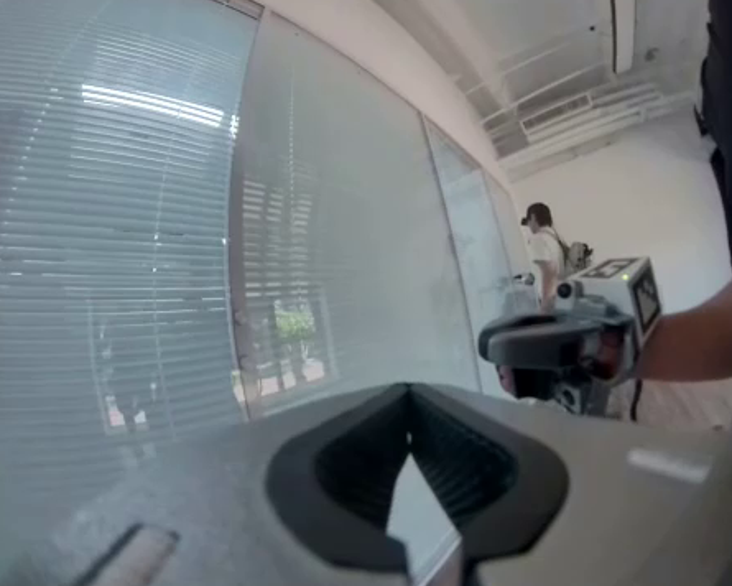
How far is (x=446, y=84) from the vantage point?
5.566 feet

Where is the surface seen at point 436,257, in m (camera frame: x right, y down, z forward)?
(0.316, -0.156, 1.072)

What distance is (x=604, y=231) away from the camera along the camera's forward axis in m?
1.954

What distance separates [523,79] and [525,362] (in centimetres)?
304.2

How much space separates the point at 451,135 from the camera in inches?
59.18

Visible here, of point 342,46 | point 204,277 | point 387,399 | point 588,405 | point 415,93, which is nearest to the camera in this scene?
point 387,399

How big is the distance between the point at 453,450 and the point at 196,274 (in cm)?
55.2

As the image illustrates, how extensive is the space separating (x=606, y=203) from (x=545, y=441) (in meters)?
3.346

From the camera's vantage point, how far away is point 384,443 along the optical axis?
0.086 meters

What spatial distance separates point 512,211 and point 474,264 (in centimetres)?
155.8

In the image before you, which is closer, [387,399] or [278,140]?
[387,399]

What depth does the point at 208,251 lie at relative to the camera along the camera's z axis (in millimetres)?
485

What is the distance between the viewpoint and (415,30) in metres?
1.350

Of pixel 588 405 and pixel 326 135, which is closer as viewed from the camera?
pixel 588 405

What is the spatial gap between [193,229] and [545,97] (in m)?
3.359

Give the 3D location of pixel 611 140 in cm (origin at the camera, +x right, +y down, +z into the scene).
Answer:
(281.3, -169.3, 173.1)

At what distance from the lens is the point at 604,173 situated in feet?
6.157

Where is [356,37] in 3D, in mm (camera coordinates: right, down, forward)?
(-91, -1349, 925)

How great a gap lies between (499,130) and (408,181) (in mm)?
2421

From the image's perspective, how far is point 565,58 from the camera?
51.00 inches

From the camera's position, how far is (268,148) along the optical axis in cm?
59.5

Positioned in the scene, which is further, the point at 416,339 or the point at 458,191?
the point at 458,191

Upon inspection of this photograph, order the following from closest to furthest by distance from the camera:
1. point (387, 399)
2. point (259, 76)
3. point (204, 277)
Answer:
point (387, 399)
point (204, 277)
point (259, 76)
